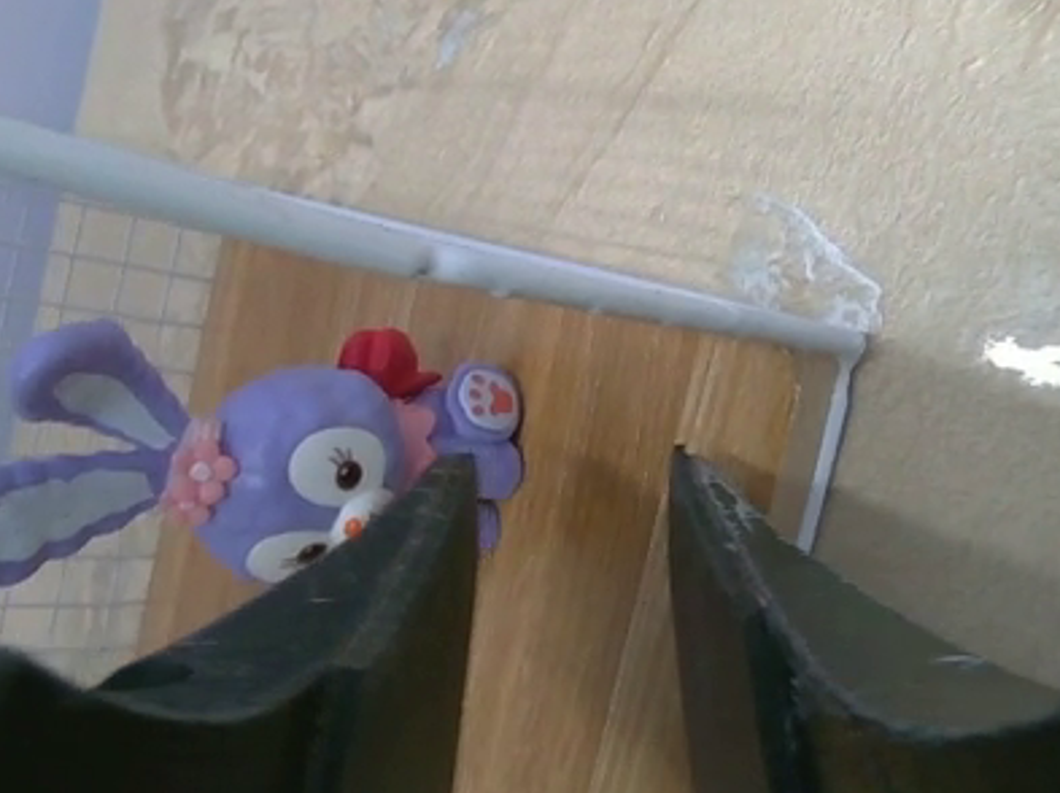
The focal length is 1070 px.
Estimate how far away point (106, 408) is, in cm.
14.8
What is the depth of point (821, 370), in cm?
15.1
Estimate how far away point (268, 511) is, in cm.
15.3
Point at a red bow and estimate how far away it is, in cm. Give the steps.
Location: (384, 360)
Edges: (351, 337), (429, 384)
Apparent size = √((429 − 351)² + (384 − 337)²) = 91 px
True size ≈ 1.6 cm
Depth = focal length × true size / apparent size = 1070 × 1.6 / 91 = 18.8 cm
